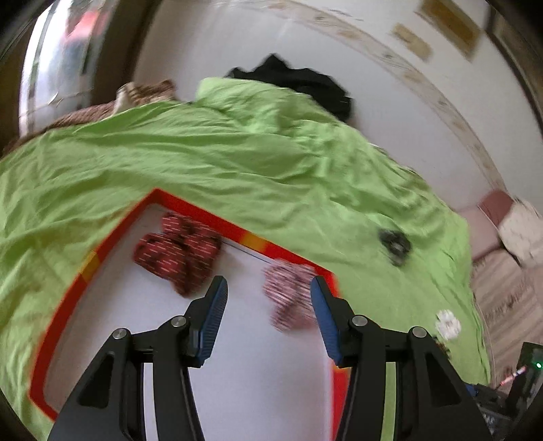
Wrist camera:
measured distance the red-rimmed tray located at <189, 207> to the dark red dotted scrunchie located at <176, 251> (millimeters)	71
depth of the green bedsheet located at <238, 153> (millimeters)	390
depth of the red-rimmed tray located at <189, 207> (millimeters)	228
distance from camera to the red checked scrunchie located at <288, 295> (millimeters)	204
